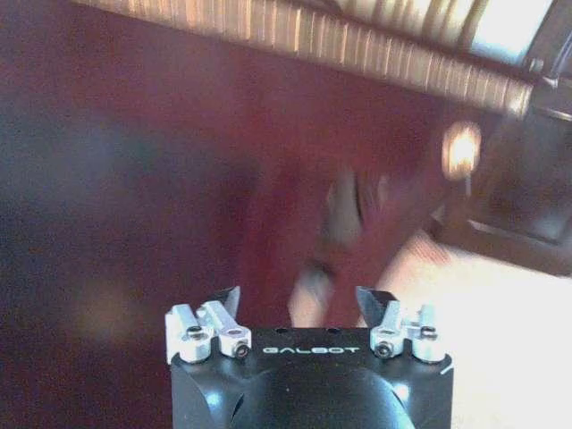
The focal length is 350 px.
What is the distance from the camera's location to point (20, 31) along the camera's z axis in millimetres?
281

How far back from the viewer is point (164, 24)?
29.0 cm
